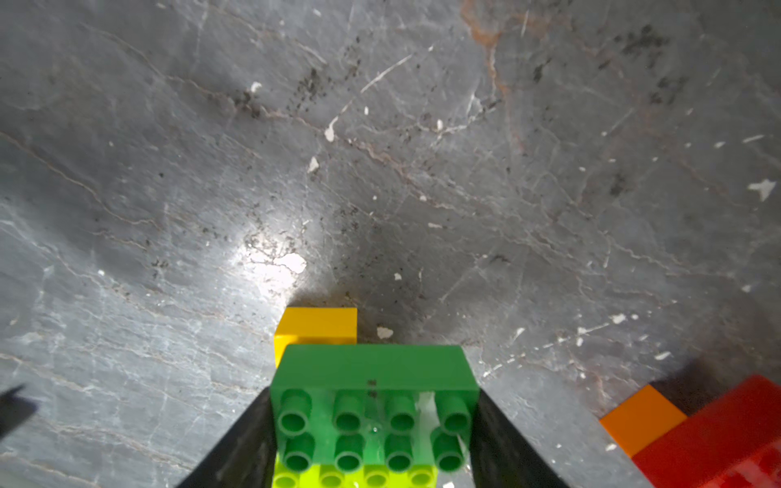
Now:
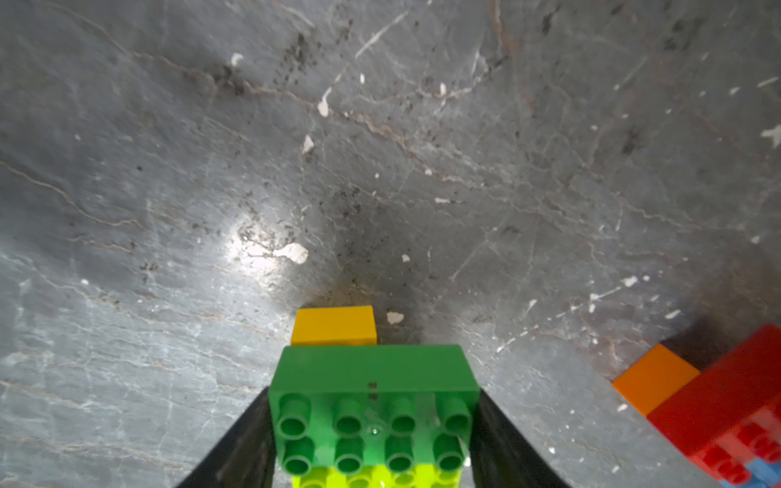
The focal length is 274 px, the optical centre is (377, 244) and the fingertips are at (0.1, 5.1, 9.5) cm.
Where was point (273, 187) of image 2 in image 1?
[279, 200]
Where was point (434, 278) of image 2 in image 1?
[424, 298]
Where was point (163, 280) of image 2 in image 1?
[171, 277]
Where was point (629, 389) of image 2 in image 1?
[616, 428]
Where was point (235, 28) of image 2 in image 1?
[257, 61]
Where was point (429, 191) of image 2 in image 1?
[423, 216]
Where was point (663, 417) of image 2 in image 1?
[650, 460]
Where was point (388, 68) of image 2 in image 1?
[390, 103]
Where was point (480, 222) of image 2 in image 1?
[470, 248]
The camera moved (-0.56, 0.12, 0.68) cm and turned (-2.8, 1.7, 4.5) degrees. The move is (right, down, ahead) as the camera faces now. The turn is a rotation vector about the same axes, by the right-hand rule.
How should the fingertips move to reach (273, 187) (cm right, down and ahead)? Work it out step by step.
Match in image 1: (279, 200)
Lens distortion: small
Corrected for the turn = (279, 200) rotated by (2.8, -1.7, -4.5) degrees = (265, 194)
Parallax in x = 265 - 273 = -8 px, too small to triangulate
Estimated depth: about 9.8 cm
Right of the camera = (x - centre x) * depth / focal length = (273 - 377) * 9.8 / 274 = -3.7 cm
Down from the camera = (y - centre y) * depth / focal length = (187 - 244) * 9.8 / 274 = -2.0 cm
From the fingertips = (right, down, depth) - fingertips = (-3.7, -2.0, 9.8) - (0.1, 5.1, 9.5) = (-3.8, -7.1, 0.3) cm
Between the fingers? no
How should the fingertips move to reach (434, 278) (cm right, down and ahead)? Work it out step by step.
Match in image 1: (424, 298)
Lens distortion: small
Corrected for the turn = (424, 298) rotated by (2.8, -1.7, -4.5) degrees = (419, 281)
Parallax in x = 419 - 434 = -15 px
Pixels from centre = 419 - 377 = 42 px
Depth = (focal length * move right - pixels from centre * move ahead) / parallax = (274 * (-0.56) - 42 * 0.68) / (-15) = (-153.44 - 28.56) / (-15) = -182 / (-15) = 12.1 cm
Right of the camera = (x - centre x) * depth / focal length = (434 - 377) * 12.1 / 274 = 2.5 cm
Down from the camera = (y - centre y) * depth / focal length = (278 - 244) * 12.1 / 274 = 1.5 cm
From the fingertips = (right, down, depth) - fingertips = (2.5, 1.5, 12.1) - (0.1, 5.1, 9.5) = (2.4, -3.6, 2.6) cm
Between the fingers? no
